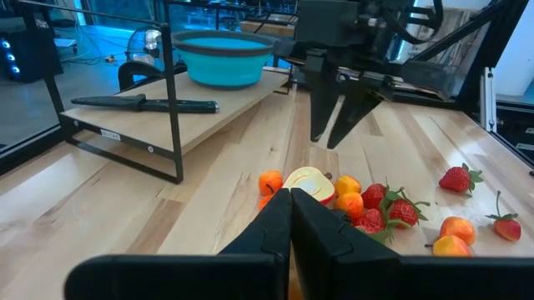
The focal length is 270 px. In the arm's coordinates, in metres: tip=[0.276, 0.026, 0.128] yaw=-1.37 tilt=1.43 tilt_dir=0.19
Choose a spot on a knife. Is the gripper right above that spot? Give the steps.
Knife: pixel (134, 103)
Going straight down, the gripper lands: below the picture
Gap right in the picture ≈ -0.203 m
Gap up in the picture ≈ 0.294 m
Picture right, in the arm's axes = (cos(yaw), sin(yaw)) = (cos(-1.37), sin(-1.37)) = (0.199, -0.980)
Picture up, in the arm's axes = (-sin(yaw), cos(yaw)) = (0.980, 0.199)
Move = gap right × picture right + gap up × picture up = -0.203 × (0.199, -0.980) + 0.294 × (0.980, 0.199) = (0.248, 0.257) m
Target = tip + move = (0.276, 0.026) + (0.248, 0.257) = (0.524, 0.283) m
Distance to move = √(0.248² + 0.257²) = 0.357 m
Lined up (within 0.02 m)? 0.357 ≥ 0.02, so no
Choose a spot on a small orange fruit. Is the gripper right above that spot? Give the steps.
Small orange fruit: pixel (349, 203)
Going straight down, the gripper lands: below the picture
Gap right in the picture ≈ 0.086 m
Gap up in the picture ≈ 0.148 m
Picture right, in the arm's axes = (cos(yaw), sin(yaw)) = (cos(-1.37), sin(-1.37)) = (0.199, -0.980)
Picture up, in the arm's axes = (-sin(yaw), cos(yaw)) = (0.980, 0.199)
Move = gap right × picture right + gap up × picture up = 0.086 × (0.199, -0.980) + 0.148 × (0.980, 0.199) = (0.162, -0.055) m
Target = tip + move = (0.276, 0.026) + (0.162, -0.055) = (0.438, -0.029) m
Distance to move = √(0.162² + (-0.055)²) = 0.171 m
Lined up (within 0.02 m)? 0.171 ≥ 0.02, so no
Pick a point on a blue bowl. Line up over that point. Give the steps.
Blue bowl: pixel (225, 55)
Going straight down, the gripper lands: below the picture
Gap right in the picture ≈ -0.083 m
Gap up in the picture ≈ 0.383 m
Picture right, in the arm's axes = (cos(yaw), sin(yaw)) = (cos(-1.37), sin(-1.37)) = (0.199, -0.980)
Picture up, in the arm's axes = (-sin(yaw), cos(yaw)) = (0.980, 0.199)
Move = gap right × picture right + gap up × picture up = -0.083 × (0.199, -0.980) + 0.383 × (0.980, 0.199) = (0.359, 0.158) m
Target = tip + move = (0.276, 0.026) + (0.359, 0.158) = (0.635, 0.184) m
Distance to move = √(0.359² + 0.158²) = 0.392 m
Lined up to begin with (within 0.02 m)? 0.392 ≥ 0.02, so no
